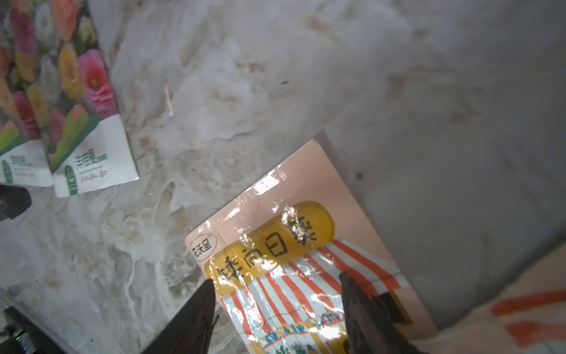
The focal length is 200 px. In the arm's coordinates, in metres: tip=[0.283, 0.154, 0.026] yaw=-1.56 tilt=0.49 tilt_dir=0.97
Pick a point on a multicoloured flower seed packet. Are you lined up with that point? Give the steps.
Multicoloured flower seed packet: pixel (54, 74)
Spot straight below the gripper: (289, 273)
Offset right in the picture ≈ -0.198 m
Offset up in the picture ≈ 0.110 m
Picture right, in the arm's axes = (cos(yaw), sin(yaw)) = (cos(-1.56), sin(-1.56)) = (0.011, -1.000)
Picture up, in the arm's axes = (-sin(yaw), cos(yaw)) = (1.000, 0.011)
Move = offset right * picture right + offset up * picture up = -0.198 * (0.011, -1.000) + 0.110 * (1.000, 0.011) = (0.108, 0.199) m
Target = tip + move = (0.283, 0.154) + (0.108, 0.199) = (0.391, 0.353) m
Length of the move = sqrt(0.108^2 + 0.199^2) = 0.226 m
Lined up (within 0.02 m)? 0.226 >= 0.02, so no
